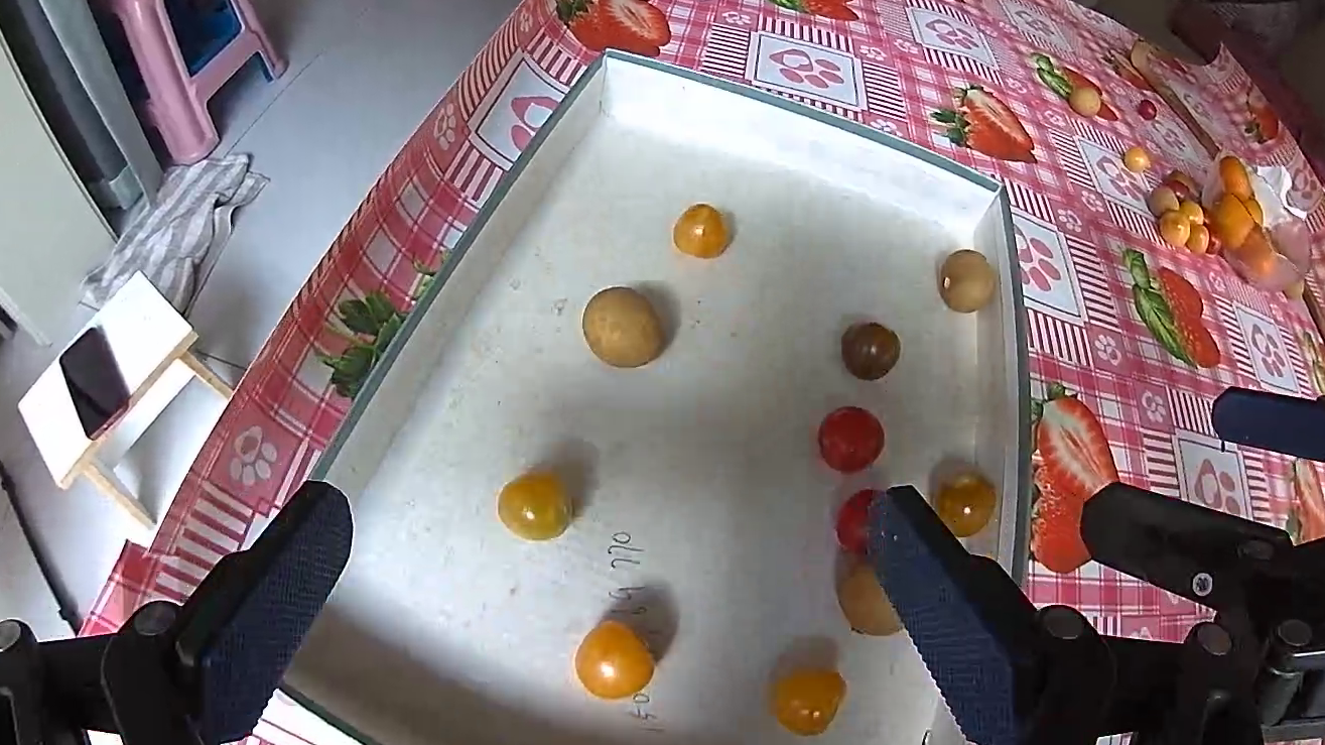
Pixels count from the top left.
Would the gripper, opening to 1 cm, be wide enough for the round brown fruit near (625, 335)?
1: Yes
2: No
2
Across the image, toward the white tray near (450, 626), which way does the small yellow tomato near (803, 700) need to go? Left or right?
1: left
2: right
1
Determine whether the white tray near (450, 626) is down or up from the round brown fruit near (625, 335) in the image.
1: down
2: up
1
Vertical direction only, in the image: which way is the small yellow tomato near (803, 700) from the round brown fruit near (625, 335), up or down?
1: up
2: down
2
